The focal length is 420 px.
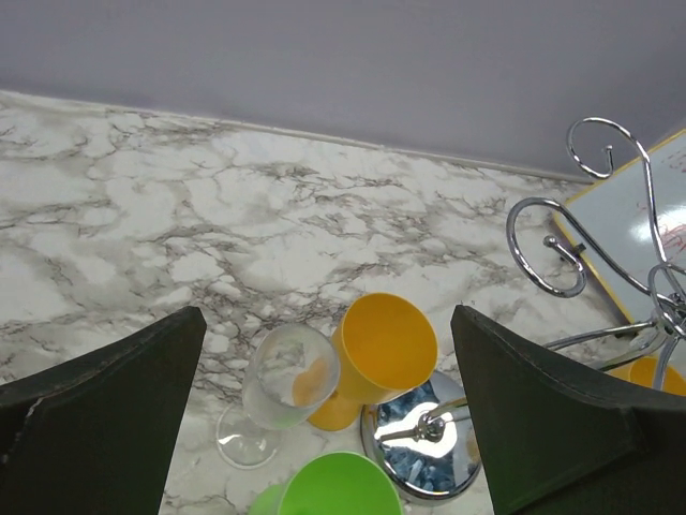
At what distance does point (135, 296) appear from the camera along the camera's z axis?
1.480 ft

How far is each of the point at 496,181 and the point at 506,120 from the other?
0.110 metres

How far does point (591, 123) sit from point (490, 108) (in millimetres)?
225

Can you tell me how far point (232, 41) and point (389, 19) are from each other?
20.7 centimetres

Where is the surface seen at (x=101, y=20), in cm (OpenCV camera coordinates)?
(-29.2, -28.7, 49.4)

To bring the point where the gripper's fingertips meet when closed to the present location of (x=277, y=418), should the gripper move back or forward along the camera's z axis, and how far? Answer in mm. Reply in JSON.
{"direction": "forward", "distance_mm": 119}

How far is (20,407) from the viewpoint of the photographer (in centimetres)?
6.7

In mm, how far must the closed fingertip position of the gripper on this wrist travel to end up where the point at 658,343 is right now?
192

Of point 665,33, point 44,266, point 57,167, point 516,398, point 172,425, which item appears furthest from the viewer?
point 665,33

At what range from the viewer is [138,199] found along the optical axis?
0.515 metres

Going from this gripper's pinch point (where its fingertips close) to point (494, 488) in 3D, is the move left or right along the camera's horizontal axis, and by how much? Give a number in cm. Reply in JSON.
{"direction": "right", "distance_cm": 4.6}

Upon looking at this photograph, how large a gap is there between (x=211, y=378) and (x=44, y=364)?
15.2 cm

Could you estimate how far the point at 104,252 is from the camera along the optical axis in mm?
466

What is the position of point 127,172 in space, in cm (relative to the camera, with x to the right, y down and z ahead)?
(-27.9, -11.5, 53.0)

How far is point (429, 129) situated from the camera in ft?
2.381

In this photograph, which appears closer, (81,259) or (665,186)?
(81,259)

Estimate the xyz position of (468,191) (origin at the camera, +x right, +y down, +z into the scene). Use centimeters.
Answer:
(21.6, -12.5, 73.9)

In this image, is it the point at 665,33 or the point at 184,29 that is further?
the point at 665,33

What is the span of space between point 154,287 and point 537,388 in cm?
45.5

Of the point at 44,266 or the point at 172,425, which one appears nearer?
the point at 172,425

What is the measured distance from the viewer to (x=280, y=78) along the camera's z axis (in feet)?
1.964

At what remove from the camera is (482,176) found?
778 mm

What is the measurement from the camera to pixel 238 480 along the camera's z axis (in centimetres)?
39.3

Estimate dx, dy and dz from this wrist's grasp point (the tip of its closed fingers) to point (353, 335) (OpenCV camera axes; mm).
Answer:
(13, 49, 245)

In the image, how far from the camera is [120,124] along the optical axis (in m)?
0.566

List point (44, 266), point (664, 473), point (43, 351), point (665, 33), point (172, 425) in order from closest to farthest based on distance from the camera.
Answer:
point (664, 473)
point (172, 425)
point (43, 351)
point (44, 266)
point (665, 33)
